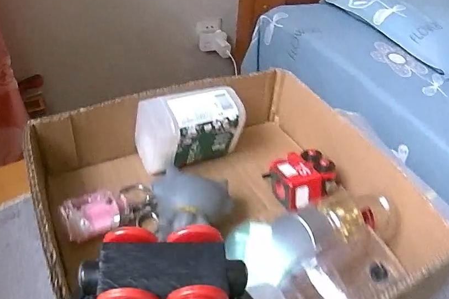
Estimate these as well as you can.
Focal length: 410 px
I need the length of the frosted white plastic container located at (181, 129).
0.096 m.

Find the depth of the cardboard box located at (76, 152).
0.359 m.

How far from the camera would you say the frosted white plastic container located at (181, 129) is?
0.321 m.

